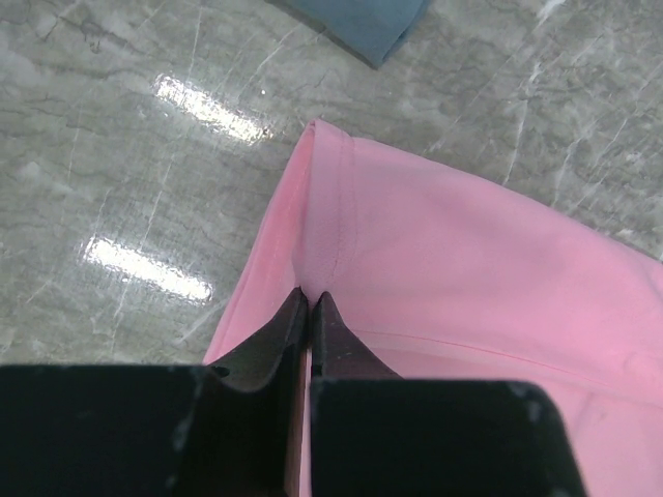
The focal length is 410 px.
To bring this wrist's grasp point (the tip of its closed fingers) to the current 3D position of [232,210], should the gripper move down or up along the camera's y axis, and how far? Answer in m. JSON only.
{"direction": "up", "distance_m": 0.038}

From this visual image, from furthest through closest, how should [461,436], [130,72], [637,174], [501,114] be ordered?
[637,174], [501,114], [130,72], [461,436]

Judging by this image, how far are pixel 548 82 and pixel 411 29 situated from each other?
3.21 inches

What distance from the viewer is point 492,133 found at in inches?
8.56

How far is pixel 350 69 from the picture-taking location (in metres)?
0.199

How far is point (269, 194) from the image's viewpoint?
206mm

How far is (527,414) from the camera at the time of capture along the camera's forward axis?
3.1 centimetres

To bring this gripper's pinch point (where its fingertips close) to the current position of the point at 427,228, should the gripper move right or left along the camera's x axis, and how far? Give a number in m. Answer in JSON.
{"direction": "right", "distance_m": 0.056}

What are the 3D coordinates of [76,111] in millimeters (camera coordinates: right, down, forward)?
(-117, -64, 185)

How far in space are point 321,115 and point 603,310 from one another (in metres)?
0.198

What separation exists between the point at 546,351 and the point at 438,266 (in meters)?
0.090

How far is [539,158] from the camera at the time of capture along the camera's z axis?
225mm

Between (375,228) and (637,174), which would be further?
(637,174)

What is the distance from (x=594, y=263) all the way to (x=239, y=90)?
0.710 ft

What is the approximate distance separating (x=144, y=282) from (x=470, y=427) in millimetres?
204

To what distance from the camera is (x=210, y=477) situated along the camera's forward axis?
0.131 ft

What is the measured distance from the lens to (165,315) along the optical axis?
0.211 metres

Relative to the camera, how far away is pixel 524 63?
212 millimetres

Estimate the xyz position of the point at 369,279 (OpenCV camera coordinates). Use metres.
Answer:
(0.020, 0.015, 0.211)

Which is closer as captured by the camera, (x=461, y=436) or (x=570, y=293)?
(x=461, y=436)

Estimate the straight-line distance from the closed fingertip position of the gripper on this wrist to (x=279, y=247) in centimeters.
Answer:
6.5

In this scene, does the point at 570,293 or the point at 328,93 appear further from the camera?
the point at 570,293

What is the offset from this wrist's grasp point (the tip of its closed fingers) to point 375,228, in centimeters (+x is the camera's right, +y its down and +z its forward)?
(2.9, -2.9, 5.7)

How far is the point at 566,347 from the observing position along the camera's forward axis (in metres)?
0.238

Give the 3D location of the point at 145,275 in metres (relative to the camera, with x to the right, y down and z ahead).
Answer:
(-0.094, 0.013, 0.205)

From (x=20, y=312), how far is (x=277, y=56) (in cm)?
17.9

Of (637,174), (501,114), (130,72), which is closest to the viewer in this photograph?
(130,72)
